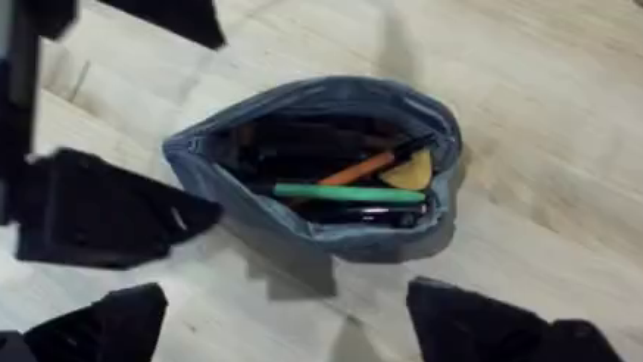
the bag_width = 11 cm
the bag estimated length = 21 cm
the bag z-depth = 37 cm
